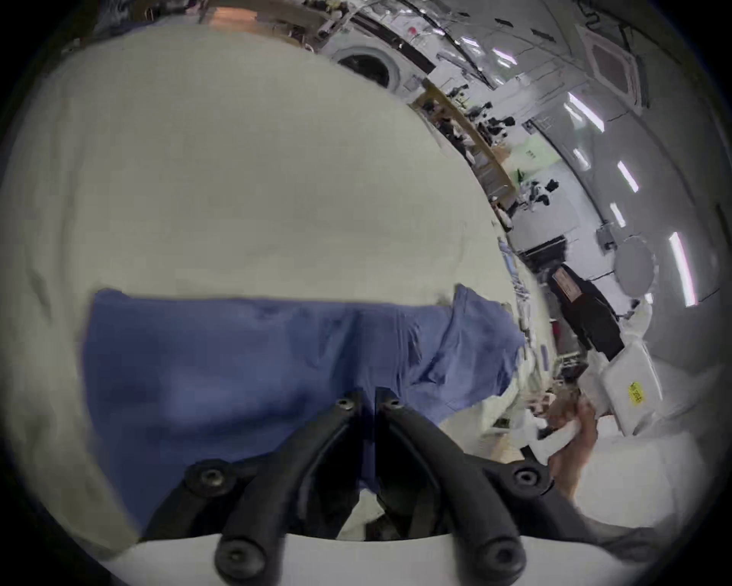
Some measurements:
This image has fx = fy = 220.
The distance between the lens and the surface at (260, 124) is seven inches.
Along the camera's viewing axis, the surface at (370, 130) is thirteen inches out.
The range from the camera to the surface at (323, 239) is seven inches.
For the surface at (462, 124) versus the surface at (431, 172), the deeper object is the surface at (462, 124).
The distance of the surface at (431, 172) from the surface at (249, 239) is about seventeen inches.
